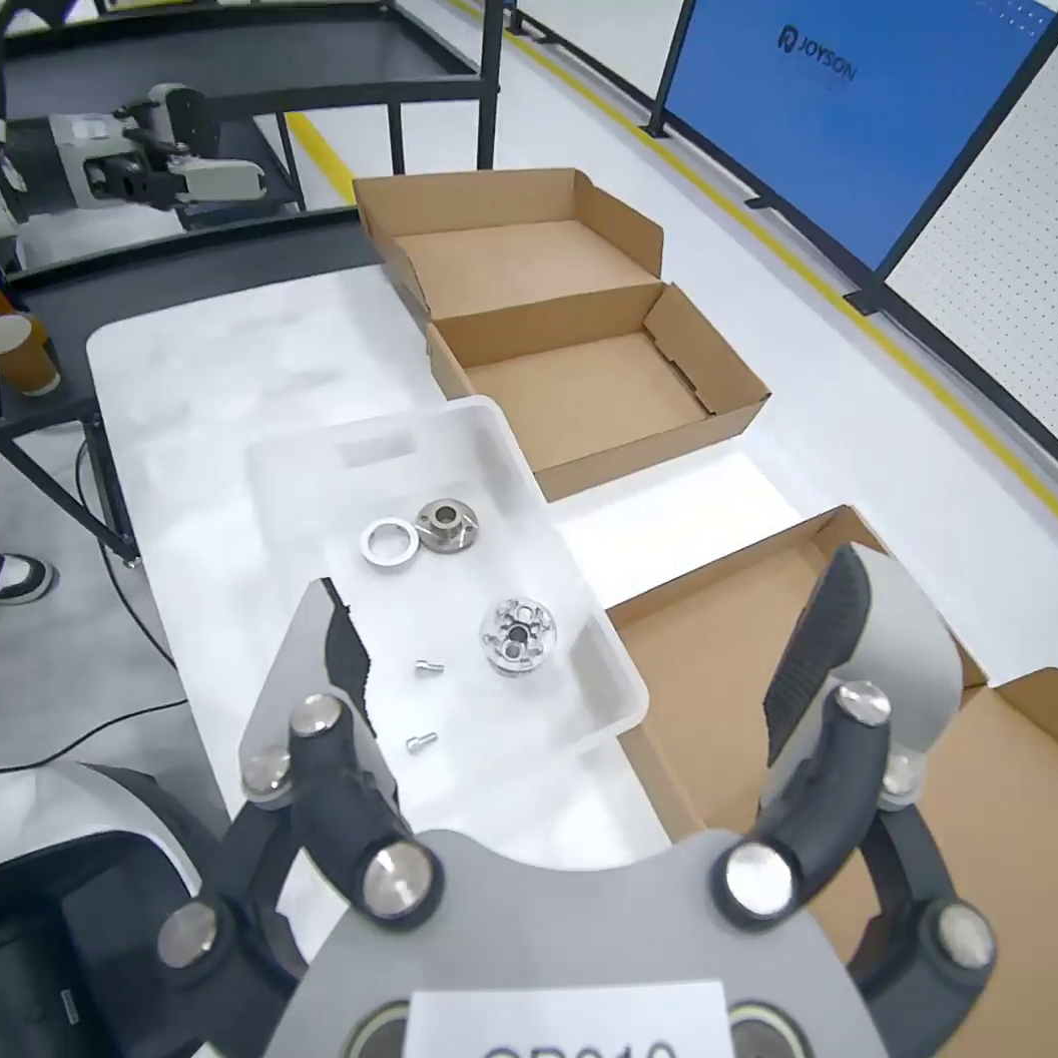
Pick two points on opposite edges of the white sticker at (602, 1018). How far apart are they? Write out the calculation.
Actual size ≈ 3.2 cm
Endpoints: (408, 1018), (727, 1018)
Size in pixels = 727 - 408 = 319 px
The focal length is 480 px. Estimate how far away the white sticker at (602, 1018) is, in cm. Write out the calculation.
Depth = focal length × actual size / size in pixels = 480 × 3.2 / 319 = 4.8 cm
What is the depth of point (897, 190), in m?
1.698
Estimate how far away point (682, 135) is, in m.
2.225
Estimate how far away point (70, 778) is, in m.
0.509
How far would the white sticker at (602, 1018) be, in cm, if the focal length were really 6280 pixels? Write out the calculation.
Depth = focal length × actual size / size in pixels = 6280 × 3.2 / 319 = 63.0 cm
